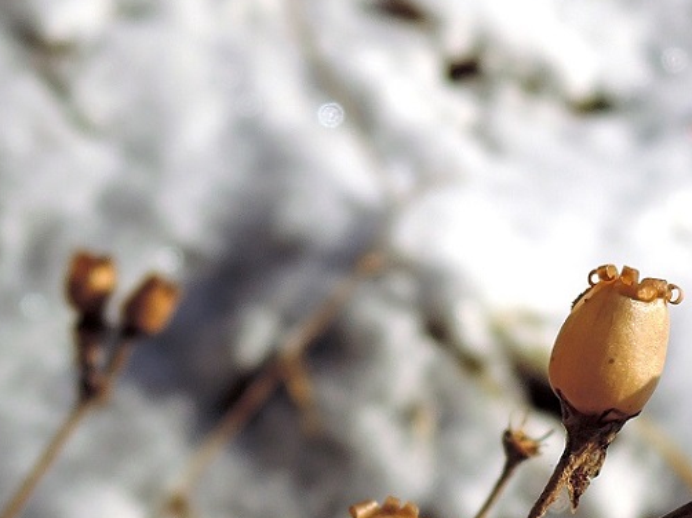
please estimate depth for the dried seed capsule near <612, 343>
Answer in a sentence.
From where the picture was taken, the dried seed capsule near <612, 343> is about 5.2 inches away.

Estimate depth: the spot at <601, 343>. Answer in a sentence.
The spot at <601, 343> is at a depth of 5.2 inches.

